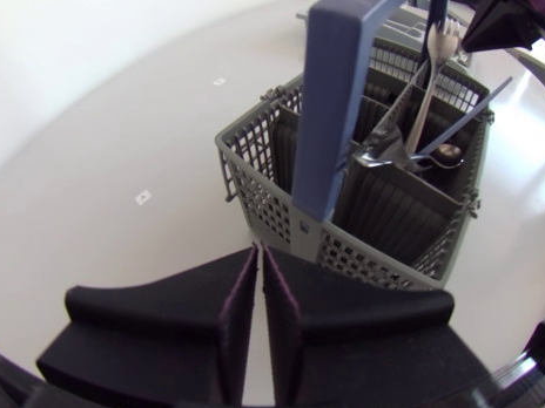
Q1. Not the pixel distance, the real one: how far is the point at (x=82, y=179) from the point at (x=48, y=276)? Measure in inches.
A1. 6

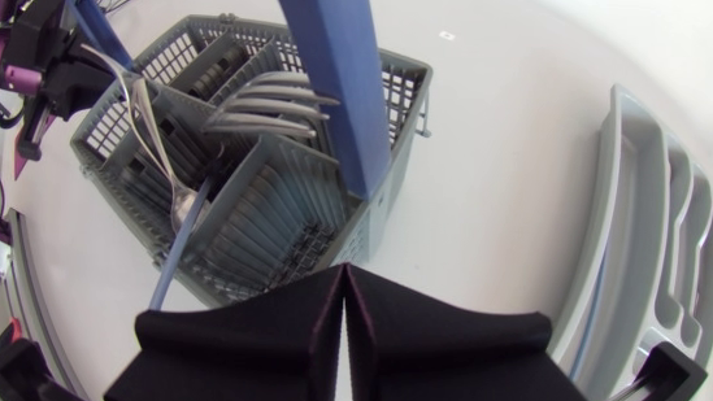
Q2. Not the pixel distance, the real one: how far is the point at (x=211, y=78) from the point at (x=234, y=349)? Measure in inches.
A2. 9

